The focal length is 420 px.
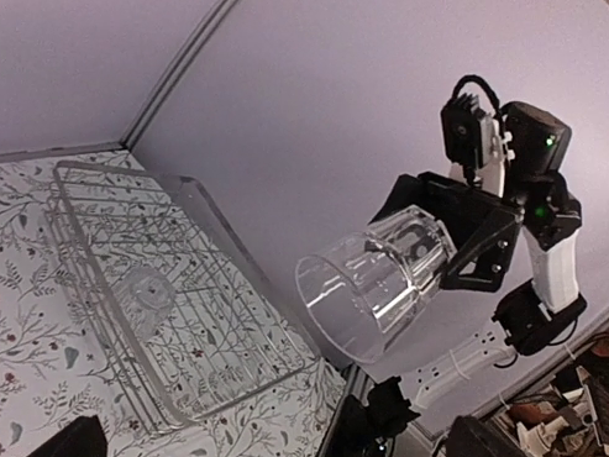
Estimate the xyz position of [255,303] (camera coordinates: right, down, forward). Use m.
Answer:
(-0.097, 0.147, 0.818)

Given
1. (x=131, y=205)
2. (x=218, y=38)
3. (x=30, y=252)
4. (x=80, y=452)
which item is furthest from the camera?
(x=218, y=38)

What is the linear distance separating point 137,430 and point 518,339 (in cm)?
53.6

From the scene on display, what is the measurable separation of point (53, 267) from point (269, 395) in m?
0.393

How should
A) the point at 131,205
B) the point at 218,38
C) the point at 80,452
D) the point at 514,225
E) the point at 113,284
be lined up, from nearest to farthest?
the point at 80,452 → the point at 514,225 → the point at 113,284 → the point at 131,205 → the point at 218,38

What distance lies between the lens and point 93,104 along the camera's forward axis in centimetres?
72.2

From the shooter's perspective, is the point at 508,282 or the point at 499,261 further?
the point at 508,282

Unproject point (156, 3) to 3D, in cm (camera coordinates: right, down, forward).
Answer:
(-25.6, -40.2, 64.1)

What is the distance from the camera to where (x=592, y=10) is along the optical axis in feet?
2.007

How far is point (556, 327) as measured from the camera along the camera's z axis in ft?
1.774

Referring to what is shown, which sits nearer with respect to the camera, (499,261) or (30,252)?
(499,261)

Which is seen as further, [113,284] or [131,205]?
[131,205]

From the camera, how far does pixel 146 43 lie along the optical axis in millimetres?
718

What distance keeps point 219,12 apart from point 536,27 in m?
0.639

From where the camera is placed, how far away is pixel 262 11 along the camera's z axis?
79.1 cm

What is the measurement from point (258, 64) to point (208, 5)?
16.8 centimetres

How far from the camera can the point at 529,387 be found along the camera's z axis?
78.6cm

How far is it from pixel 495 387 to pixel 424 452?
216 mm

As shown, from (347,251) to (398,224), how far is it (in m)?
0.046

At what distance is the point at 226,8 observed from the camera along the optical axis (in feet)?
2.601

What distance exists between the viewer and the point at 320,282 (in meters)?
0.256

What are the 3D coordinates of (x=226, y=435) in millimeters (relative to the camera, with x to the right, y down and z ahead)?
(-105, 288, 530)

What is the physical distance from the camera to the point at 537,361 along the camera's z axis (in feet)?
2.568
